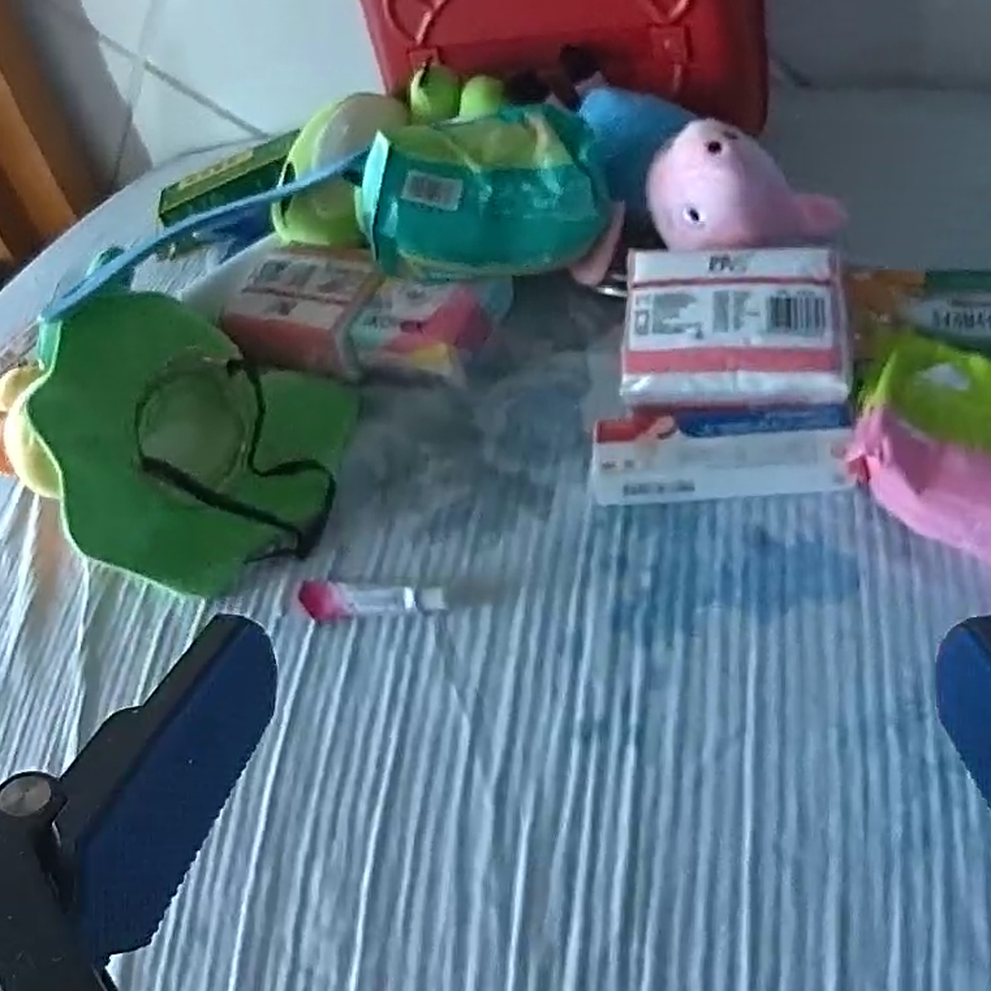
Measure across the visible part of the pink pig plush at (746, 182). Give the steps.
Actual size ≈ 6.1 cm
Edges: (746, 134), (746, 248)
Apparent size = 248 − 134 = 114 px
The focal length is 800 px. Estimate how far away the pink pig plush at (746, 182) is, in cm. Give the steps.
Distance from the camera = focal length × actual size ÷ apparent size = 800 × 6.1 ÷ 114 = 42.8 cm
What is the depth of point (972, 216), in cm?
51.9
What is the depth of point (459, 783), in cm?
30.9
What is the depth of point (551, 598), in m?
0.368
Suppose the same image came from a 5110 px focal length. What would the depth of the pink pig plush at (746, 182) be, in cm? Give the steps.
Distance from the camera = focal length × actual size ÷ apparent size = 5110 × 6.1 ÷ 114 = 273.4 cm
